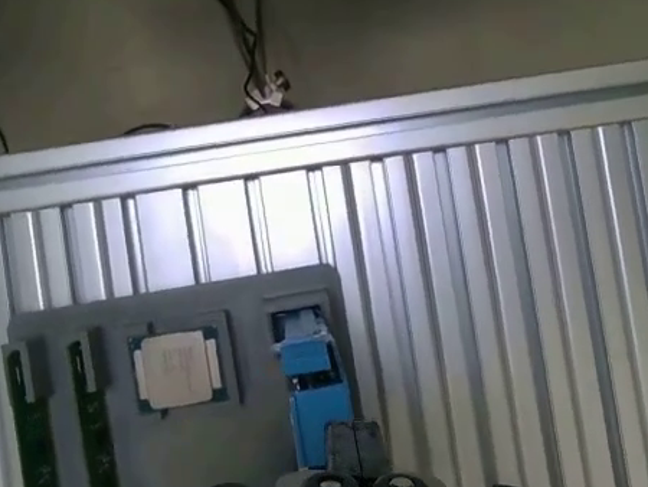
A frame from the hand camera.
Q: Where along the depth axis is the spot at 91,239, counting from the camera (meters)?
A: 0.350 m
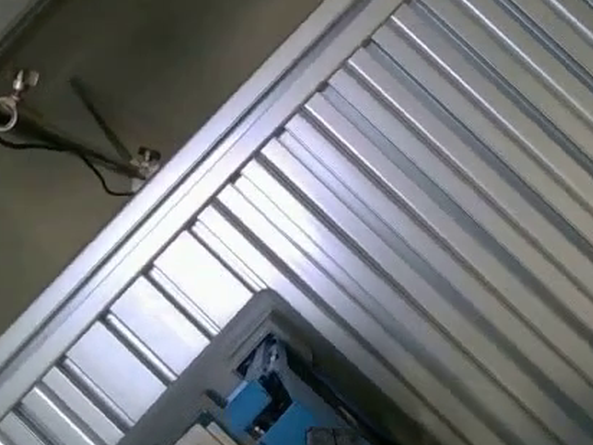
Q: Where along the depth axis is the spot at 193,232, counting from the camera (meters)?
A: 0.356 m
